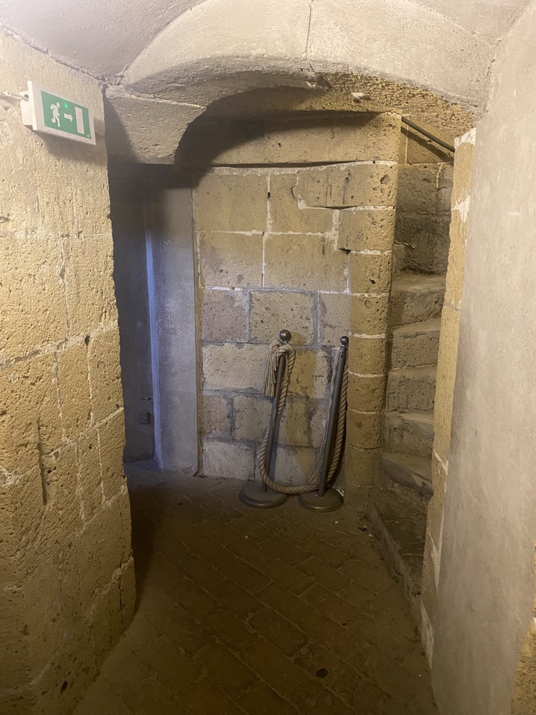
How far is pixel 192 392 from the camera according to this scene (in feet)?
12.4

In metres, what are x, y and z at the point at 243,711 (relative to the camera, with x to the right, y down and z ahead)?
(-0.10, 1.39, 2.03)

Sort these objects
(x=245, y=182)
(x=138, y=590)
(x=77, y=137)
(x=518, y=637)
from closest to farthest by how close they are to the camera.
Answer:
(x=518, y=637) → (x=77, y=137) → (x=138, y=590) → (x=245, y=182)

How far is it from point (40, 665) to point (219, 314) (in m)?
2.31

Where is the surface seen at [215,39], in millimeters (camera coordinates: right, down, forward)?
(-172, -1036, 1684)

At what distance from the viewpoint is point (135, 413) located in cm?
405

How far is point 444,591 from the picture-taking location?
6.40 feet

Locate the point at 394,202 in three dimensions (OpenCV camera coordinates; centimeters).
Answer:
(75, -92, 307)

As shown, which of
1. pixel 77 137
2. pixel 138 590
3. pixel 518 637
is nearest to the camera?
pixel 518 637

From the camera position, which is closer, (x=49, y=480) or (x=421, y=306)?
(x=49, y=480)

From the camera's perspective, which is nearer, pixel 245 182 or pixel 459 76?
pixel 459 76

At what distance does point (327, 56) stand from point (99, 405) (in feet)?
4.92

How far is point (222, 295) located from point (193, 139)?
1.00 m

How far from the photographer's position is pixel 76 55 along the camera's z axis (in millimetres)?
1765

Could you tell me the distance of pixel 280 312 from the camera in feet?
11.5

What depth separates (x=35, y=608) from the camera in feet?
5.90

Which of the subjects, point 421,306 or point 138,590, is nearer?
point 138,590

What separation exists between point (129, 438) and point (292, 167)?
2.38 m

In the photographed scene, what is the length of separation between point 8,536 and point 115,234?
244 cm

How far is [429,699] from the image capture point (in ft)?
6.81

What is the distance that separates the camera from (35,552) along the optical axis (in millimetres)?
1790

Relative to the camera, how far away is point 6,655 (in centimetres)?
177

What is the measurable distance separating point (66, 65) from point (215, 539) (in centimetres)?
252
